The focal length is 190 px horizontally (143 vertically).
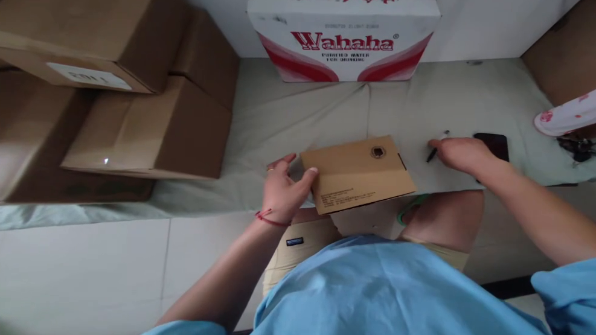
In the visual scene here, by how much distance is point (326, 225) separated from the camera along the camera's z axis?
52.4cm

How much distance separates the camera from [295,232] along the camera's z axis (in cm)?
46.6

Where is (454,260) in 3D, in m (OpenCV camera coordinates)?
(0.359, 0.297, 0.370)

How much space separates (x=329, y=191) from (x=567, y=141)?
24.36 inches

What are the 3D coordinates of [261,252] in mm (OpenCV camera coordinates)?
(-46, 157, 308)

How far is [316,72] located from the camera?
1.507ft

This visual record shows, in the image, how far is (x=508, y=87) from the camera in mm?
369

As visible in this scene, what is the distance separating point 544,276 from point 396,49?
0.57 m

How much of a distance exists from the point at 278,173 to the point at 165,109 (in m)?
0.21

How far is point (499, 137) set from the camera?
13.25 inches

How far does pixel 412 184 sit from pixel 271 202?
0.24 m

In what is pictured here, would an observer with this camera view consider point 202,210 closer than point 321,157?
No

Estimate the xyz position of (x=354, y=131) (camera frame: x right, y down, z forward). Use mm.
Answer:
(132, -114, 439)

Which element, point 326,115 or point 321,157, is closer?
point 321,157

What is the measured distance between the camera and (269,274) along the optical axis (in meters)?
0.47

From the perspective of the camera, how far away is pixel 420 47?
1.089 ft

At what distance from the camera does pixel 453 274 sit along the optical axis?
0.22 m

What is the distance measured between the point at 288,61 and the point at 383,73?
22.4 cm

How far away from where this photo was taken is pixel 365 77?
0.45m

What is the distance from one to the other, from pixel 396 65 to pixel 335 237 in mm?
597

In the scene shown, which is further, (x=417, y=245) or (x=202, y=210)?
(x=202, y=210)
